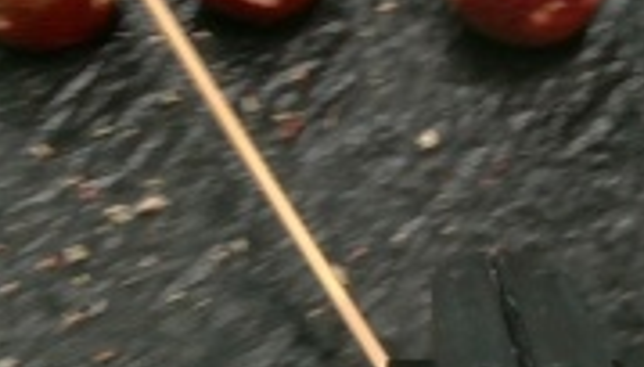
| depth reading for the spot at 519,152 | 14.5 centimetres |
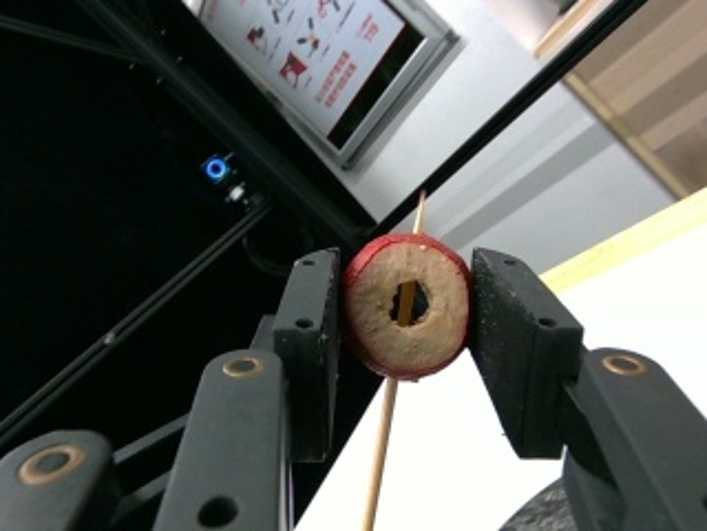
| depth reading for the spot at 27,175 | 127.0 centimetres |
